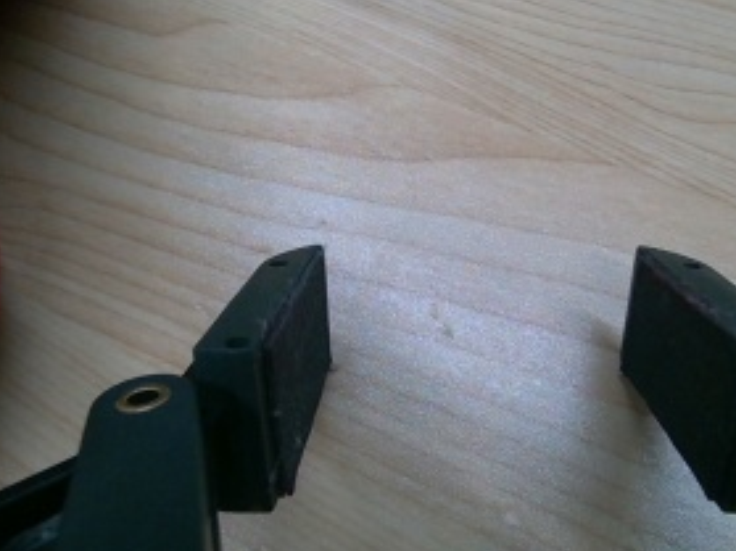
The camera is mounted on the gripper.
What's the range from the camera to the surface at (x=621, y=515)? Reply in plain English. The surface at (x=621, y=515) has a depth from the camera of 9.0 centimeters.
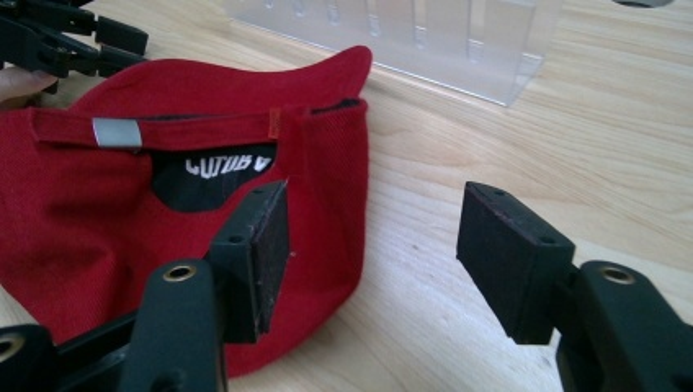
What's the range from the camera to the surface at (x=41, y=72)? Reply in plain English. The surface at (x=41, y=72) has a depth from the camera of 25.2 centimeters.
